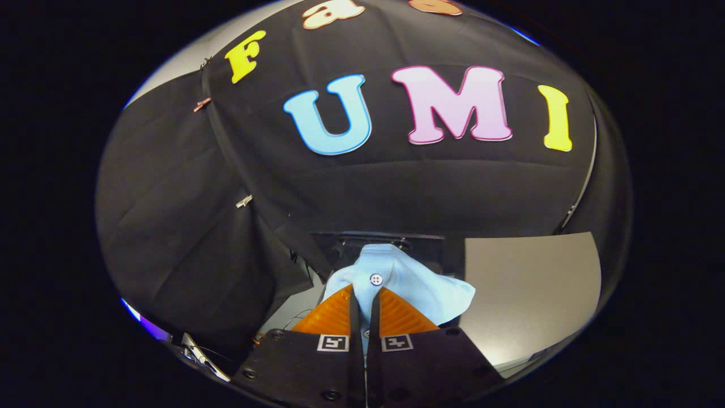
Q1. Which of these two is further from the camera: point x=244, y=162, point x=439, y=315? Reply in plain English.
A1. It would be point x=244, y=162.

Q2. How much further away from here is point x=320, y=208 than point x=334, y=94? Reply in plain English.
A2. Just about 39.8cm.

Q3. Could you estimate how far point x=260, y=199 is from the camera? Reply in plain English.
A3. About 93.0cm.

Q4. What is the distance between point x=334, y=94 and point x=260, y=199, measured point to point? Reply in plain English.
A4. Roughly 75.6cm in a straight line.

Q5. what depth is point x=485, y=303 at
Reply in plain English.
A5. The camera is 22.6cm from point x=485, y=303.

